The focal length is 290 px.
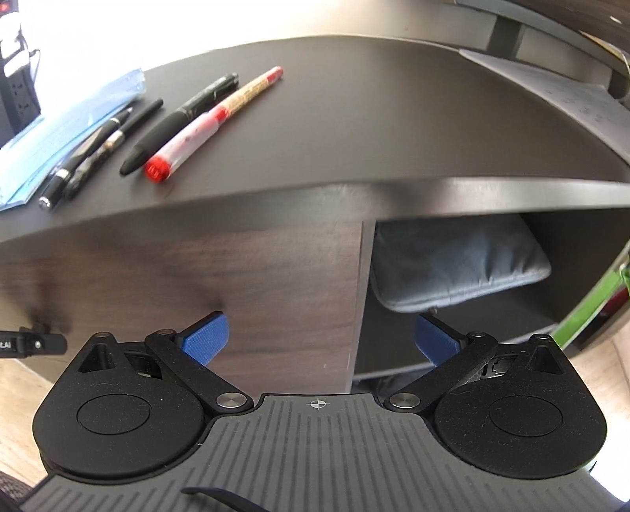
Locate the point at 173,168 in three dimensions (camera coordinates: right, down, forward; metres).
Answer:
(-0.060, -0.033, 0.104)

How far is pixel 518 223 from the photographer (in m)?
0.376

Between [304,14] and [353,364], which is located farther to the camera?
[304,14]

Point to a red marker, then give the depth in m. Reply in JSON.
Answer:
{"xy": [205, 130], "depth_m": 0.121}

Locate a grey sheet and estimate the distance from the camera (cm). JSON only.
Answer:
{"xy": [551, 95], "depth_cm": 20.3}

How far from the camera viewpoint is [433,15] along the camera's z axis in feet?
1.255

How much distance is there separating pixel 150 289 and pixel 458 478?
0.500ft

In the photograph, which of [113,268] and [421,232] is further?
[421,232]

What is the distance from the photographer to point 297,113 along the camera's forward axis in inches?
5.57

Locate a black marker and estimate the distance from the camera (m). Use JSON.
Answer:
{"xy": [173, 122], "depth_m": 0.130}

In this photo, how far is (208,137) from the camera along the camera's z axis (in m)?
0.125

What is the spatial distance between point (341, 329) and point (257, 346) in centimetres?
6.0

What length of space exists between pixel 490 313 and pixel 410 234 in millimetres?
163

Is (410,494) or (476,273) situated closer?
(410,494)

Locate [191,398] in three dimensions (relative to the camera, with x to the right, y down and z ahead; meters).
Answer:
(-0.030, 0.034, 0.056)

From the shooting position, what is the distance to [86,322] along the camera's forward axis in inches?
6.25

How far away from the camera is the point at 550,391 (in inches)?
1.95

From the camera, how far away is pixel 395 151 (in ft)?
0.364

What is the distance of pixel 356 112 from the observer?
13.9cm

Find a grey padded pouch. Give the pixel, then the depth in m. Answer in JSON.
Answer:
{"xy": [453, 264], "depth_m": 0.343}

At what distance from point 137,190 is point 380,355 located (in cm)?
31.0
